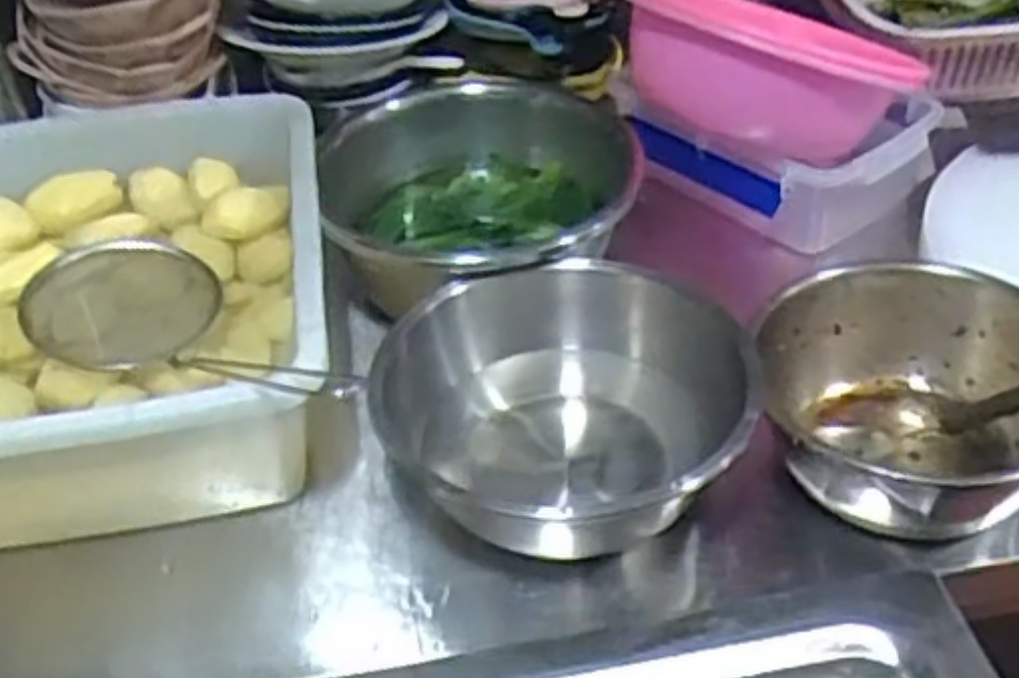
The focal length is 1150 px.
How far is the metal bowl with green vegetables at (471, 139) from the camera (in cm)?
90.0
